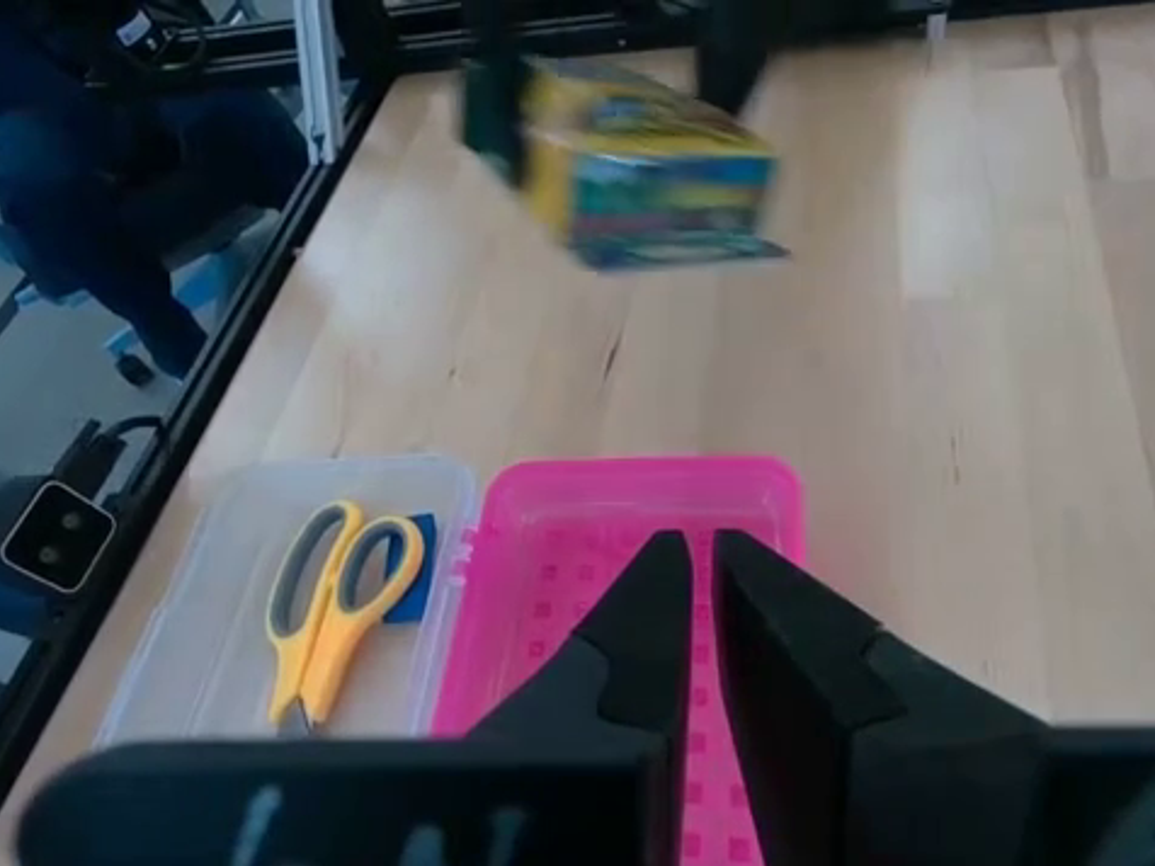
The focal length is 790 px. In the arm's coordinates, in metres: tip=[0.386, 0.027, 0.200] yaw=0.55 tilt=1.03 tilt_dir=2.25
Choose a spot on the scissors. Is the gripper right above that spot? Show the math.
Scissors: pixel (314, 646)
Going straight down, the gripper lands at: (780, 846)
Gap right in the image ≈ -0.189 m
Gap up in the image ≈ 0.081 m
Image right, in the arm's axes = (cos(yaw), sin(yaw)) = (cos(0.55), sin(0.55)) = (0.853, 0.523)
Image up, in the arm's axes = (-sin(yaw), cos(yaw)) = (-0.523, 0.853)
Move = gap right × image right + gap up × image up = -0.189 × (0.853, 0.523) + 0.081 × (-0.523, 0.853) = (-0.204, -0.030) m
Goal = tip + move = (0.386, 0.027) + (-0.204, -0.030) = (0.182, -0.003) m
Distance to move = √((-0.204)² + (-0.030)²) = 0.206 m
Lined up (within 0.02 m)? 0.206 ≥ 0.02, so no
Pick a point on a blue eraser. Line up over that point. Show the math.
Blue eraser: pixel (406, 610)
Going straight down, the gripper lands at: (780, 846)
Gap right in the image ≈ -0.153 m
Gap up in the image ≈ 0.099 m
Image right, in the arm's axes = (cos(yaw), sin(yaw)) = (cos(0.55), sin(0.55)) = (0.853, 0.523)
Image up, in the arm's axes = (-sin(yaw), cos(yaw)) = (-0.523, 0.853)
Move = gap right × image right + gap up × image up = -0.153 × (0.853, 0.523) + 0.099 × (-0.523, 0.853) = (-0.182, 0.004) m
Goal = tip + move = (0.386, 0.027) + (-0.182, 0.004) = (0.204, 0.031) m
Distance to move = √((-0.182)² + 0.004²) = 0.182 m
Already lined up (within 0.02 m)? 0.182 ≥ 0.02, so no
